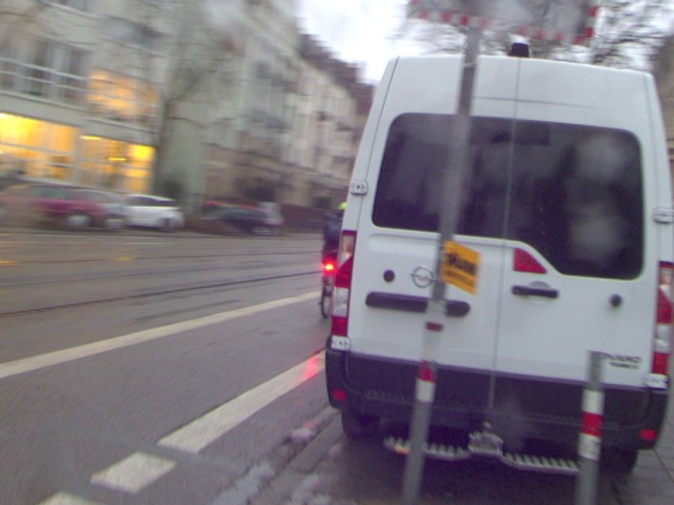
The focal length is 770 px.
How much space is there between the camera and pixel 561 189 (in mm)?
4110

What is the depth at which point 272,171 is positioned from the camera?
201 feet

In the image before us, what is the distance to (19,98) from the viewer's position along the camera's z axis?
36.6 meters

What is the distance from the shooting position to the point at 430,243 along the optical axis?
176 inches

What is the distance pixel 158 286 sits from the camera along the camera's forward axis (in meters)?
12.4

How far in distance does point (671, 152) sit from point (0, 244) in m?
15.4

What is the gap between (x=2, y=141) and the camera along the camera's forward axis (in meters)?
42.0

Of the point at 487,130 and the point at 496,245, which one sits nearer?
the point at 487,130

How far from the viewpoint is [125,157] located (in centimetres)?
4578

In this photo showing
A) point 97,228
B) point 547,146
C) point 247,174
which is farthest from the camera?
point 247,174

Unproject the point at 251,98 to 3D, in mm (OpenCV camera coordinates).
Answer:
(-6525, -11499, 59067)

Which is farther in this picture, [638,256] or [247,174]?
[247,174]

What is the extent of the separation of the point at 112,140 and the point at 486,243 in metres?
43.3

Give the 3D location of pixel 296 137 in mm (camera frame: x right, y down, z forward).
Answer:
(-3771, -10544, 72588)

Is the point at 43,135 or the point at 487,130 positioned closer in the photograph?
the point at 487,130

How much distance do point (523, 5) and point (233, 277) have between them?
1254cm

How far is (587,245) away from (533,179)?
0.47 metres

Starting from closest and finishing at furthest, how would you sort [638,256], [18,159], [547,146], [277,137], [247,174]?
[547,146], [638,256], [18,159], [247,174], [277,137]

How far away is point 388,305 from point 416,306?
0.17 meters

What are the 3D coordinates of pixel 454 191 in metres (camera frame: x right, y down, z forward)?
(0.68, -0.34, 4.36)

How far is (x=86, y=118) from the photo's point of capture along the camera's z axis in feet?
129

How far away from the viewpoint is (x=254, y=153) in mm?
58152

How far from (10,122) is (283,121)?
32.7 metres
